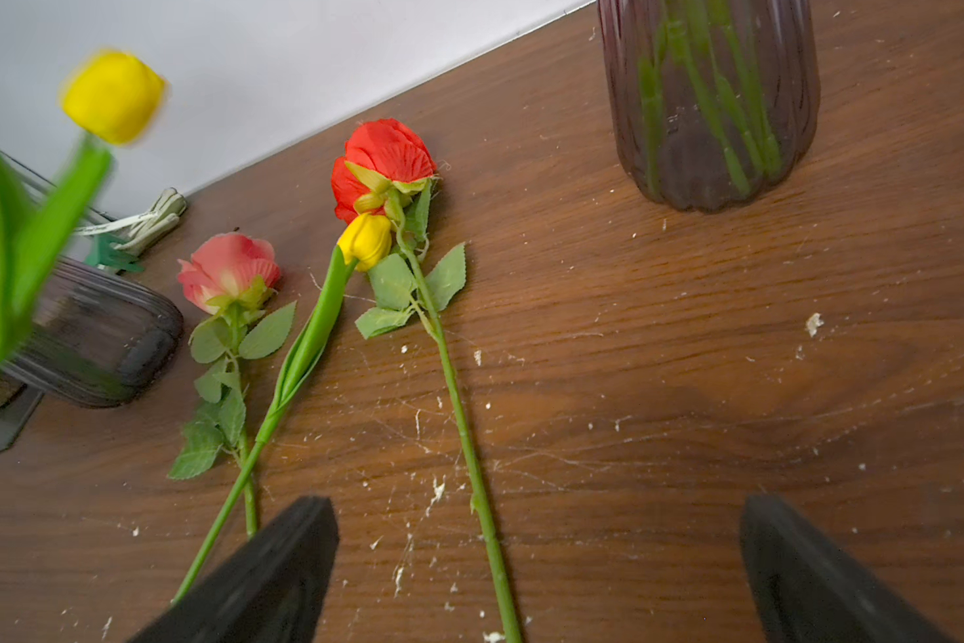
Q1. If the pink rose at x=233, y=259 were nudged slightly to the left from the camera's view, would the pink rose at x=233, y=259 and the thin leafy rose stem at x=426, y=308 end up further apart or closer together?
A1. further apart

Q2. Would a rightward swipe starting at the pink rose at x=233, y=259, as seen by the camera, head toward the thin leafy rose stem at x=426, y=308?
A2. yes

